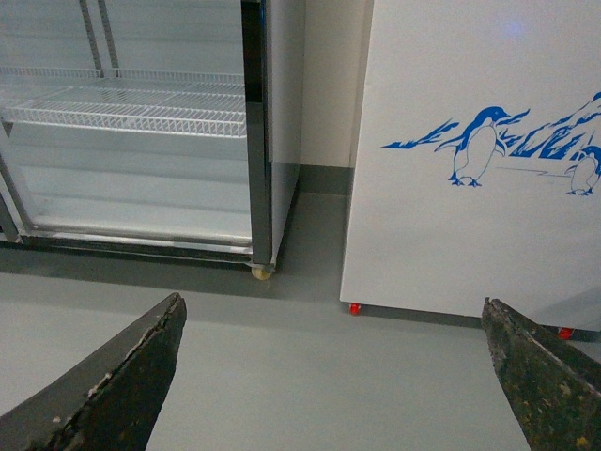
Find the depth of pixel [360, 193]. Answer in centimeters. 65.0 centimeters from the camera.
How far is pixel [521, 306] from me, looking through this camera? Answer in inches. Roughly 28.1 inches from the viewpoint.
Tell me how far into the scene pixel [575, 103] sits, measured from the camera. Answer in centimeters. Pixel [575, 103] sits about 52.0 centimeters away.
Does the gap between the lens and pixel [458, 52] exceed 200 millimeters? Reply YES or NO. YES
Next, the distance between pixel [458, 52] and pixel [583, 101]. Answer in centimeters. The distance is about 19.0 centimeters.
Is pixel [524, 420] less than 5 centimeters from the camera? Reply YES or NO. NO
